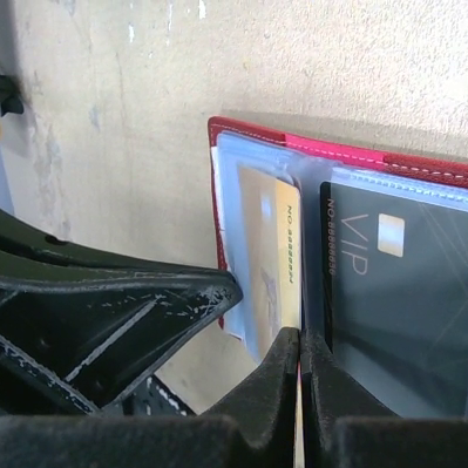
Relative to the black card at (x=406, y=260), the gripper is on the left.
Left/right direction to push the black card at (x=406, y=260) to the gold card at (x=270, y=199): left.
